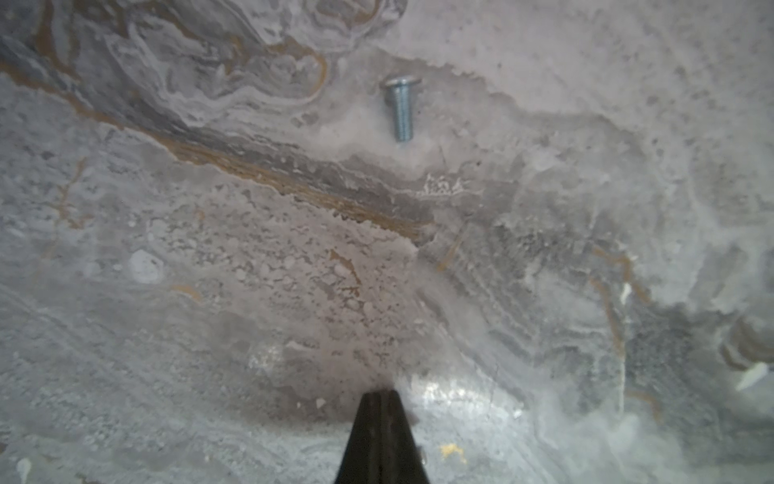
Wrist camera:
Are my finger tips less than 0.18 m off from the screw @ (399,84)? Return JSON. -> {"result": true}
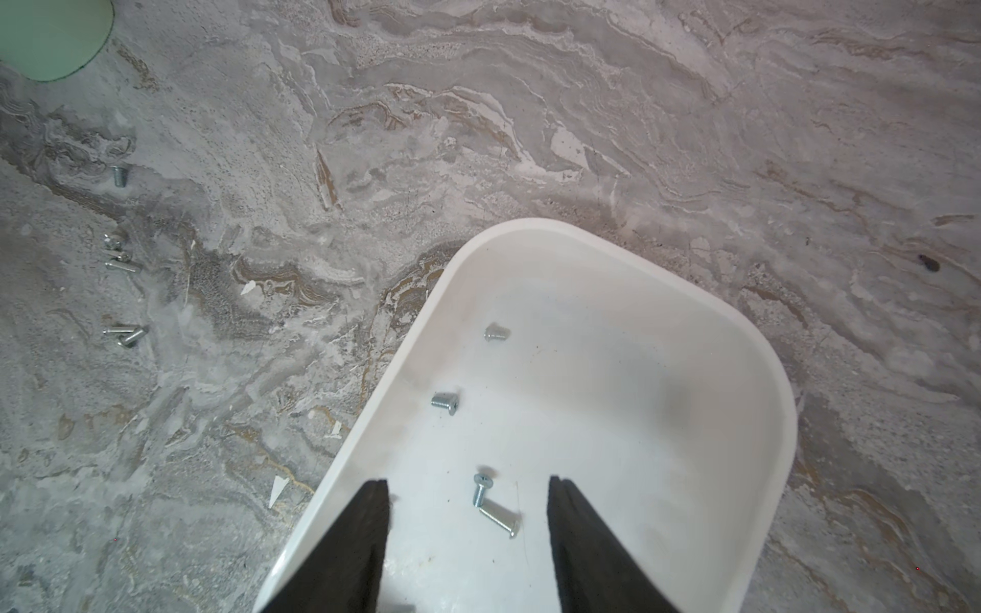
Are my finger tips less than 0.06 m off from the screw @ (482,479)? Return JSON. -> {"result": false}
